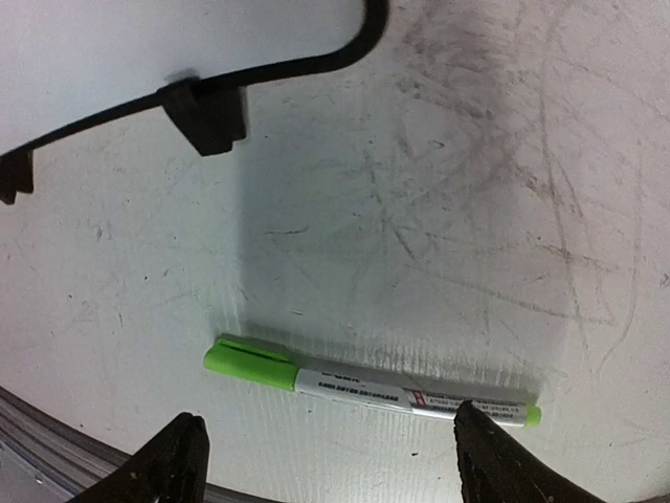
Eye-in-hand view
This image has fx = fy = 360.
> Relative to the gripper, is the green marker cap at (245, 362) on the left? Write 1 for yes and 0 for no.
1
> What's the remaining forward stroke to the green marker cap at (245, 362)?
approx. 1.8 inches
